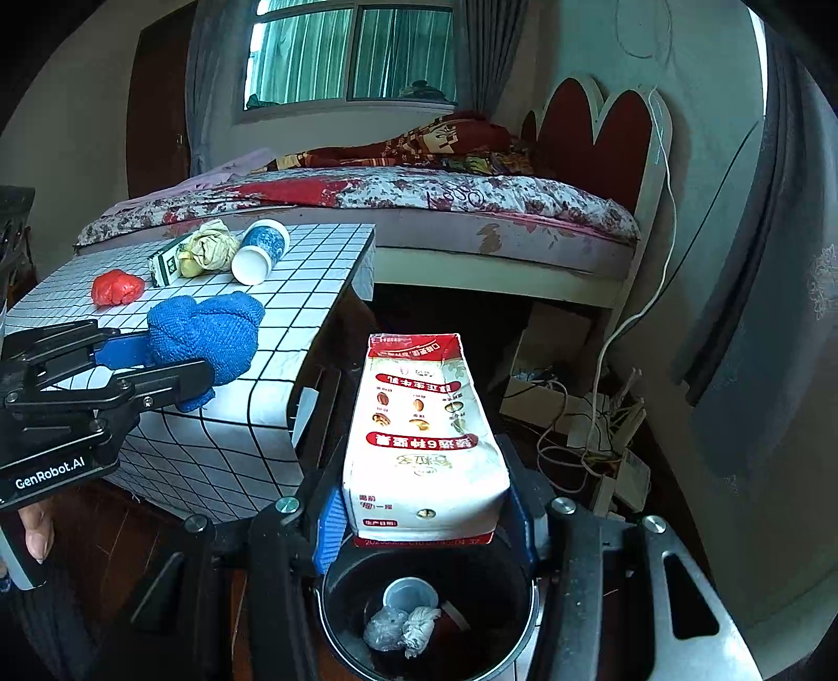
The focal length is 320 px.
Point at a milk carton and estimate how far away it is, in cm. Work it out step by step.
Position in the image: (425, 435)
Edges: (348, 438), (495, 439)
Span in pixels = √((495 − 348)² + (439 − 438)²) = 147 px
Real span ≈ 4.8 cm
Distance from the camera = focal length × real span ÷ span in pixels = 320 × 4.8 ÷ 147 = 10.4 cm
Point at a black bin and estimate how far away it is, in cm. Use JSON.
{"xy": [335, 587], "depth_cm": 31.1}
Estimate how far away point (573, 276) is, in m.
0.771
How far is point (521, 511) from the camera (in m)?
0.077
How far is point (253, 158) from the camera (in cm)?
142.0
